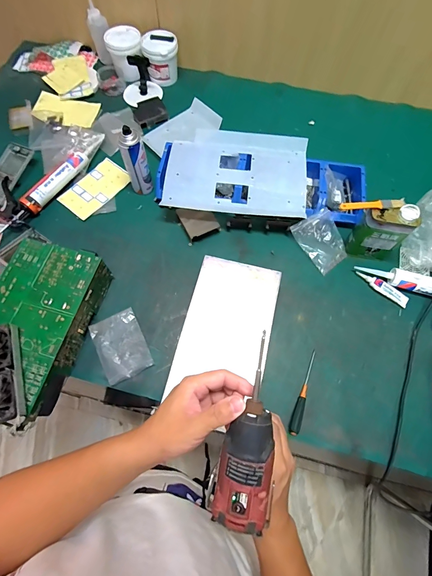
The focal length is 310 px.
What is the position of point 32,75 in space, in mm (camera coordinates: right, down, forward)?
(-745, -863, 1244)

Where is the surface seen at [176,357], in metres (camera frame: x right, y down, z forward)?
(-0.091, 0.162, 0.710)

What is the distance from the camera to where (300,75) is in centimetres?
114.0

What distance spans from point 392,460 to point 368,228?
56.4cm

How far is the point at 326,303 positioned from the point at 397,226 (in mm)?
258

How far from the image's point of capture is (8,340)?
2.112ft

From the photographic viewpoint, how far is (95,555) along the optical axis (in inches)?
11.65

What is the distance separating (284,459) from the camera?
0.354 metres

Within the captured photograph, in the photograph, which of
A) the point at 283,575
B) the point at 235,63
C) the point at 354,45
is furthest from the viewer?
the point at 235,63

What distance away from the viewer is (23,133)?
3.472ft

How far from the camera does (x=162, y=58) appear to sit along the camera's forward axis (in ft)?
3.609

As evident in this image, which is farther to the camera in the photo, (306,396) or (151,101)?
(151,101)

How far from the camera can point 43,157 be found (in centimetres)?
102.9

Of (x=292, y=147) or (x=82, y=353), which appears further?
(x=292, y=147)

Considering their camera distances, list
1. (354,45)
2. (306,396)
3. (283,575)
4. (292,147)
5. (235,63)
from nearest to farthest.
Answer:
(283,575)
(306,396)
(292,147)
(354,45)
(235,63)

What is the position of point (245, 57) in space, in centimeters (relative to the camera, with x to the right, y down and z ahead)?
(10.8, -85.5, 113.7)

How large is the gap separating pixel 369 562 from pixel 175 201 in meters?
1.554

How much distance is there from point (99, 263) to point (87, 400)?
91.8 cm

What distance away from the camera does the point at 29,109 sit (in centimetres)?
109.0

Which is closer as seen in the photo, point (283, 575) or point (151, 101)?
point (283, 575)

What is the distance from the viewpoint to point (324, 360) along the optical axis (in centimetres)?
78.2

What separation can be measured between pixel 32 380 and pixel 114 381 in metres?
0.177

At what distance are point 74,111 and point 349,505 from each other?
1.900m
